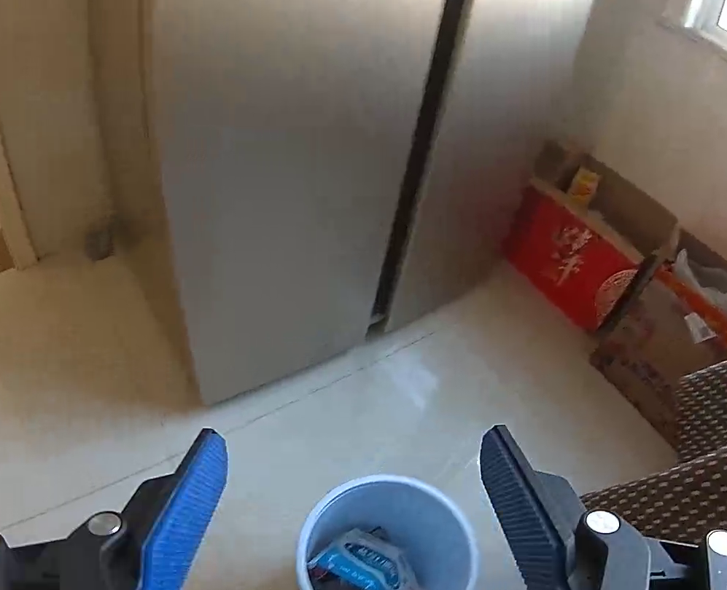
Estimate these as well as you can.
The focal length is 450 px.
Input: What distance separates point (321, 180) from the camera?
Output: About 69.7 cm
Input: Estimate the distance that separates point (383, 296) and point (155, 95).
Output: About 72.6 cm
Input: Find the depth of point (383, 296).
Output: About 107.2 cm
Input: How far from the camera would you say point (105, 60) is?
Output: About 68.0 cm
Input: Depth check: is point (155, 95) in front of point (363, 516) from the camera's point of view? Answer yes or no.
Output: Yes
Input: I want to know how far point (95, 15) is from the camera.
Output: About 69.0 cm
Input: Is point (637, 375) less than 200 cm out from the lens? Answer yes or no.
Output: Yes
